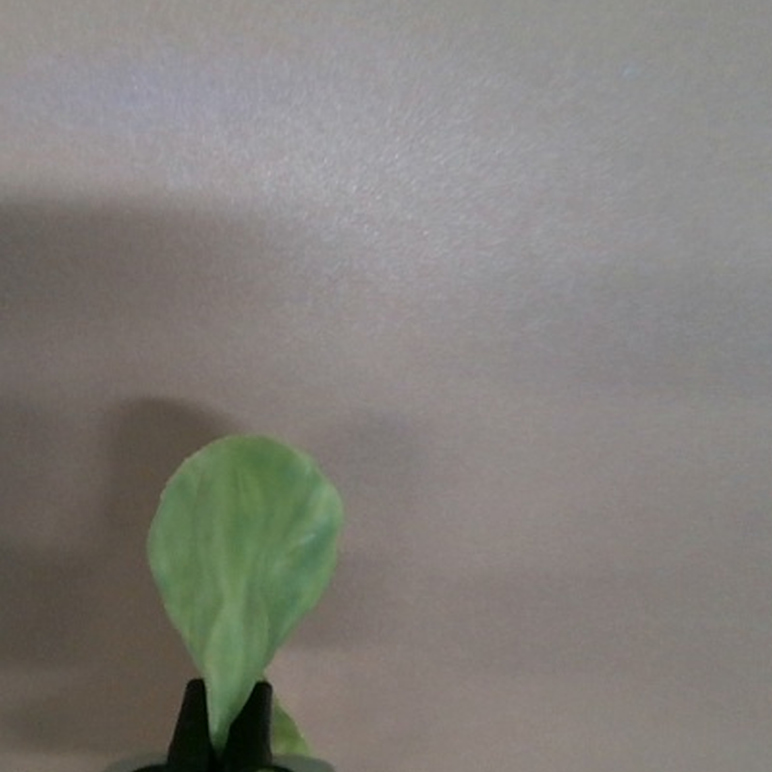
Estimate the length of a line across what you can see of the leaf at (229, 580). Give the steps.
True size ≈ 3.7 cm
Opposite edges: (151, 530), (296, 623)
Size in the image = √((296 − 151)² + (623 − 530)²) = 172 px
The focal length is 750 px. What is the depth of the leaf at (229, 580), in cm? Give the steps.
Distance = focal length × true size / size in the image = 750 × 3.7 / 172 = 16.1 cm
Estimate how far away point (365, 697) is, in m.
0.210
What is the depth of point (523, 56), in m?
0.167
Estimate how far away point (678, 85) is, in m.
0.172
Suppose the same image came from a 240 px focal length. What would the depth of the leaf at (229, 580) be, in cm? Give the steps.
Distance = focal length × true size / size in the image = 240 × 3.7 / 172 = 5.2 cm
